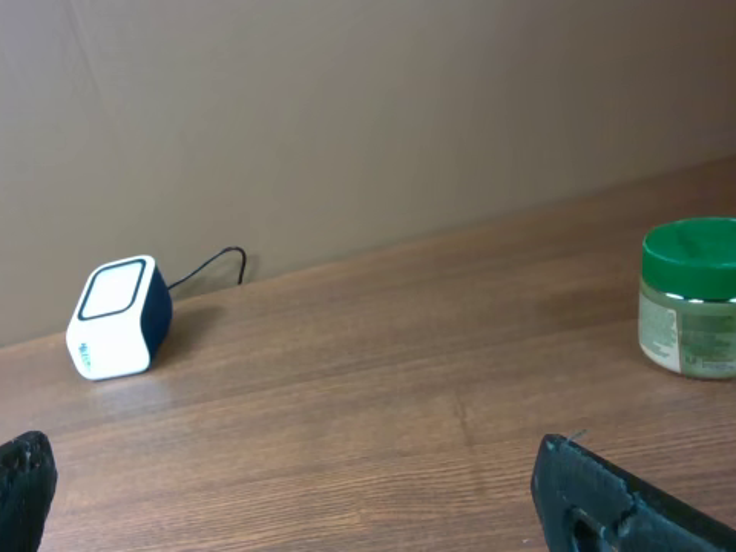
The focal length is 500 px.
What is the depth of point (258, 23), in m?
0.531
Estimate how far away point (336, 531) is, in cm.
29.3
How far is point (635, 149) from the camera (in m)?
0.575
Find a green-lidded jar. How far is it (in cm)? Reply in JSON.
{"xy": [713, 258], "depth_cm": 28.3}
